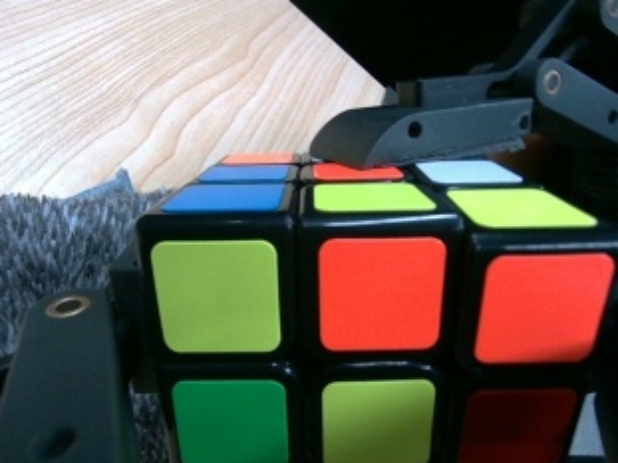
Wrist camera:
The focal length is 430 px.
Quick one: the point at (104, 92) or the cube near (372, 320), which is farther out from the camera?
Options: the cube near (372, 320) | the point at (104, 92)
the point at (104, 92)
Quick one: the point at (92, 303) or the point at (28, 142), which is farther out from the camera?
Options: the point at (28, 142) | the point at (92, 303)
the point at (28, 142)
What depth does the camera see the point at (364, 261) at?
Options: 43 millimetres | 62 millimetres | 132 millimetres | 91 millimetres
62 millimetres
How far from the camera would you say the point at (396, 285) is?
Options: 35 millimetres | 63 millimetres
63 millimetres
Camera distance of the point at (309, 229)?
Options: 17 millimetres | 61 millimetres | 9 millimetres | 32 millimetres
61 millimetres
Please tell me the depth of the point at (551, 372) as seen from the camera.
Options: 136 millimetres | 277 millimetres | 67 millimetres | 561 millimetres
67 millimetres
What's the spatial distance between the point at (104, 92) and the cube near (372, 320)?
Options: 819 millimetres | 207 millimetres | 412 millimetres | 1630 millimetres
207 millimetres
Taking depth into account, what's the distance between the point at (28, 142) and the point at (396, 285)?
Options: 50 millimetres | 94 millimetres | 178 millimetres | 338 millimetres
178 millimetres
